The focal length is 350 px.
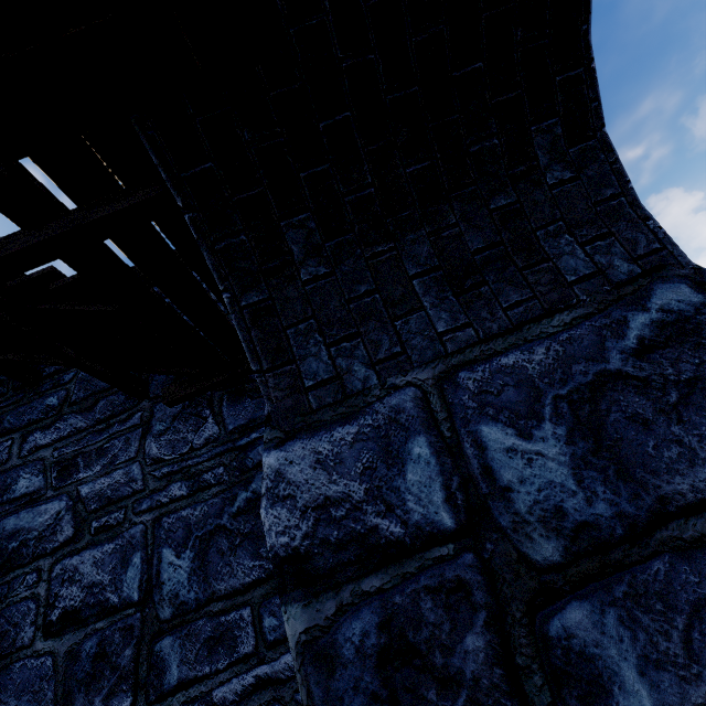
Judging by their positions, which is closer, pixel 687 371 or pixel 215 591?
pixel 687 371

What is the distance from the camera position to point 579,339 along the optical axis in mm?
1569

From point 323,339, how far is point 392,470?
70cm

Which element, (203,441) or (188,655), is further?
(203,441)

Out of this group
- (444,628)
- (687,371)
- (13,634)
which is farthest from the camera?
(13,634)

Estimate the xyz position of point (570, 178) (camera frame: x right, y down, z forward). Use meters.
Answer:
(1.12, -0.90, 1.82)

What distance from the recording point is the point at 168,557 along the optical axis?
2963 mm

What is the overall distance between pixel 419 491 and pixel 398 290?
0.94 m

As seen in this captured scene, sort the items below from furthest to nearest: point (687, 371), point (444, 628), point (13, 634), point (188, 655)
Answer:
point (13, 634), point (188, 655), point (687, 371), point (444, 628)

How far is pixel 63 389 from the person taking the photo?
397cm

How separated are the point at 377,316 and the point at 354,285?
195 millimetres

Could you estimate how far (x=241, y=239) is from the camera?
1.73 meters

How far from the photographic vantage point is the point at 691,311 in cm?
154

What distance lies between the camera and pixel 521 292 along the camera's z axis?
1708 mm

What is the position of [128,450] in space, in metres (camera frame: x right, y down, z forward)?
(-2.22, 0.96, 3.49)

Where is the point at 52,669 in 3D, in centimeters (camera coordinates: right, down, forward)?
(-232, 244, 272)

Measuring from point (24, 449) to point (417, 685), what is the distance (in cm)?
445

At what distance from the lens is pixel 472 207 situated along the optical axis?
1.80 metres

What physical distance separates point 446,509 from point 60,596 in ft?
11.7

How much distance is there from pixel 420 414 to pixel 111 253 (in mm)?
1979

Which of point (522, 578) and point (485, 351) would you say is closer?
point (522, 578)

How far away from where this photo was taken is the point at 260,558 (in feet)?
9.32

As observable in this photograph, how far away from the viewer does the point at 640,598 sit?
1.13 metres
